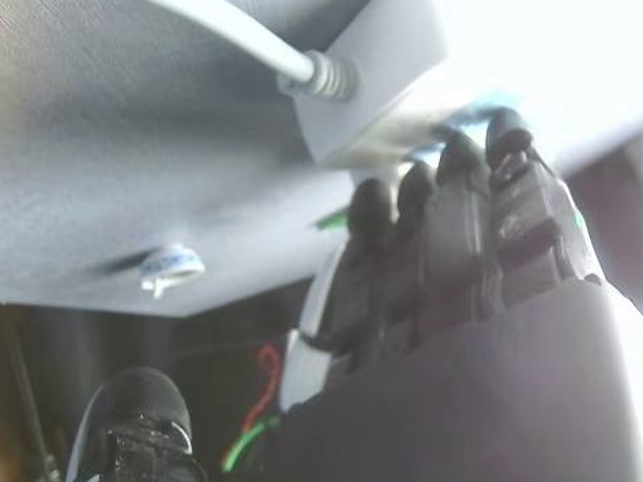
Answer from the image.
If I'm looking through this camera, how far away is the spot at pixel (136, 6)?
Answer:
It's 11.1 centimeters away.
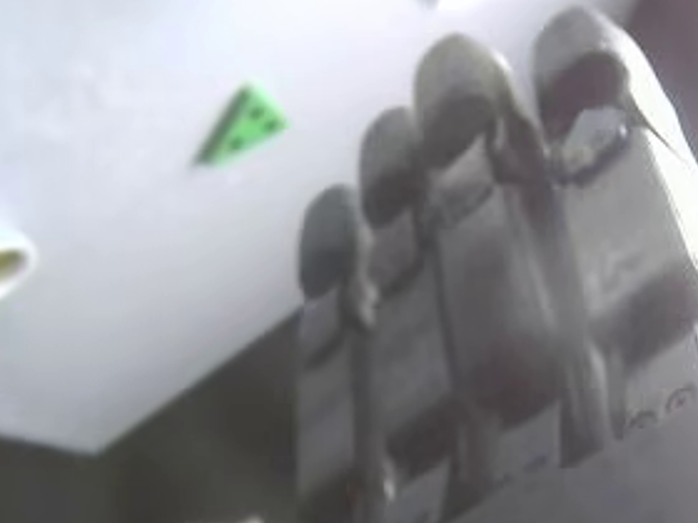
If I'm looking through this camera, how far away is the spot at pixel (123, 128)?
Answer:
It's 39.3 centimeters away.
